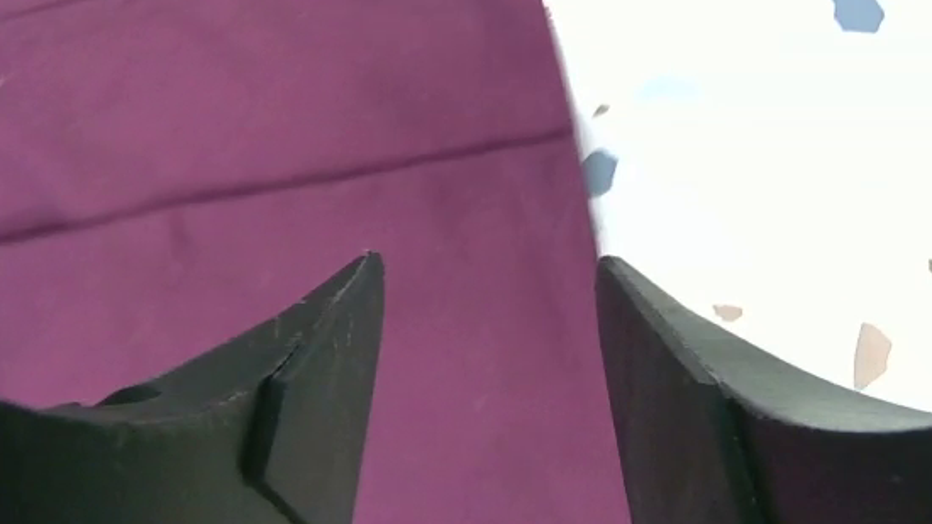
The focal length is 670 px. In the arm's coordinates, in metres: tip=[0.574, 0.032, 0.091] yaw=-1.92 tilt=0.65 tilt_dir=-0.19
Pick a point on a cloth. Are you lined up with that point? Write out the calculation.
Cloth: pixel (188, 126)
Going straight down, the gripper lands at: (518, 195)
Error right in the picture ~ -0.110 m
Error up in the picture ~ 0.022 m
Picture right, in the arm's axes = (cos(yaw), sin(yaw)) = (cos(-1.92), sin(-1.92)) = (-0.342, -0.940)
Picture up, in the arm's axes = (-sin(yaw), cos(yaw)) = (0.940, -0.342)
Move = error right * picture right + error up * picture up = -0.110 * (-0.342, -0.940) + 0.022 * (0.940, -0.342) = (0.058, 0.096) m
Goal = tip + move = (0.574, 0.032) + (0.058, 0.096) = (0.632, 0.128) m
Distance to move = sqrt(0.058**2 + 0.096**2) = 0.112 m
Lined up (within 0.02 m)? 0.112 >= 0.02, so no
